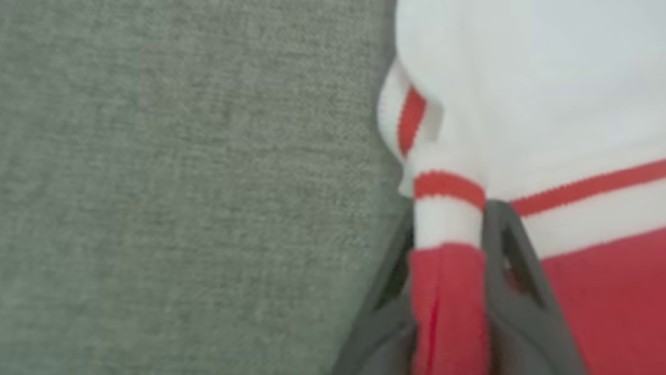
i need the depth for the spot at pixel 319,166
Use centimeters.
It's roughly 11.3 cm from the lens.
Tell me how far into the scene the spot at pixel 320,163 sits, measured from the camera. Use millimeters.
Estimated at 113 mm.
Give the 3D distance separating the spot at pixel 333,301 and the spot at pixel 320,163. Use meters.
About 0.026 m.
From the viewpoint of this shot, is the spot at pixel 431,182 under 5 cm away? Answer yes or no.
No.
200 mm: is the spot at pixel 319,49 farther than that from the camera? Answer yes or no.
No.
